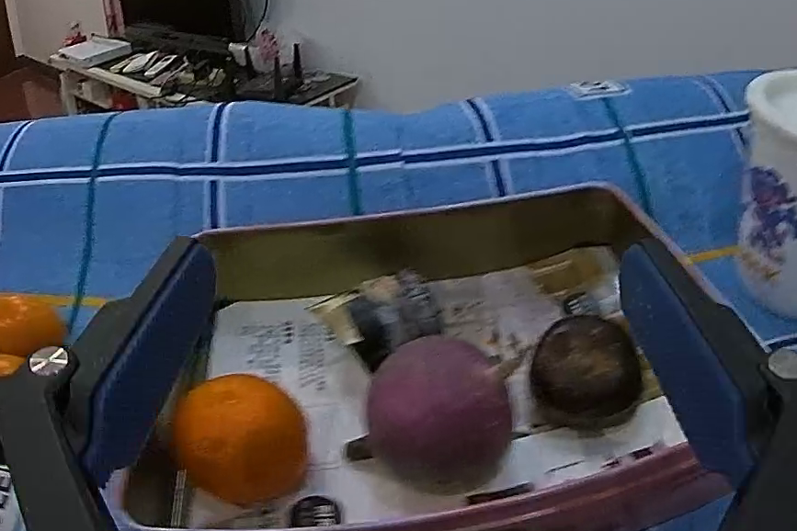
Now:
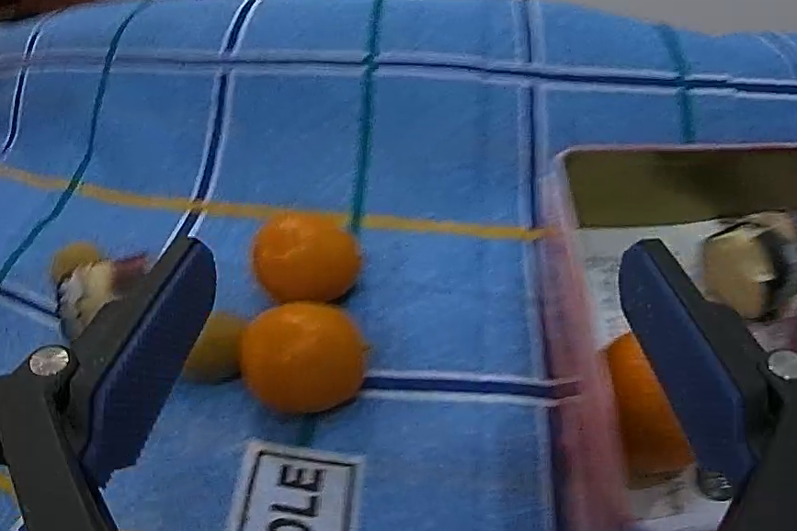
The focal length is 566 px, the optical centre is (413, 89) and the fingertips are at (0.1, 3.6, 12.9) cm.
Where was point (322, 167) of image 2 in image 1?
[60, 260]
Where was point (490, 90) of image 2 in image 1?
[182, 187]
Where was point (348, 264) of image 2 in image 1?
[53, 329]
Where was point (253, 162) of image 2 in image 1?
[15, 258]
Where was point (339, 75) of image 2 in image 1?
[73, 184]
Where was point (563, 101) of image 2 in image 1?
[241, 191]
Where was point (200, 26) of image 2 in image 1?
out of view
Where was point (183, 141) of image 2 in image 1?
out of view
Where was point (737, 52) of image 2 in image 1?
[418, 125]
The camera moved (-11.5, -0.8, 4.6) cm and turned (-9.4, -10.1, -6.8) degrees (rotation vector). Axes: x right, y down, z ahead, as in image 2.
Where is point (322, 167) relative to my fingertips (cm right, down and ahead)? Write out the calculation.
Same point in image 1: (60, 260)
Lens distortion: too large to triangulate
Depth by eye: about 26.1 cm
Right of the camera = (x - centre x) * depth / focal length = (322 - 413) * 26.1 / 566 = -4.2 cm
Down from the camera = (y - centre y) * depth / focal length = (167 - 89) * 26.1 / 566 = 3.6 cm
From the fingertips = (right, down, depth) - fingertips = (-4.2, 3.6, 26.1) - (0.1, 3.6, 12.9) = (-4.3, 0.0, 13.2) cm
If I closed now, would that point be between the fingertips? no
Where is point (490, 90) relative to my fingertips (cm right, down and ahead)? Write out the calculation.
Same point in image 1: (182, 187)
Lens distortion: too large to triangulate
Depth by eye: about 27.0 cm
Right of the camera = (x - centre x) * depth / focal length = (490 - 413) * 27.0 / 566 = 3.7 cm
Down from the camera = (y - centre y) * depth / focal length = (90 - 89) * 27.0 / 566 = 0.0 cm
From the fingertips = (right, down, depth) - fingertips = (3.7, 0.0, 27.0) - (0.1, 3.6, 12.9) = (3.6, -3.6, 14.1) cm
If I closed now, would that point be between the fingertips? no
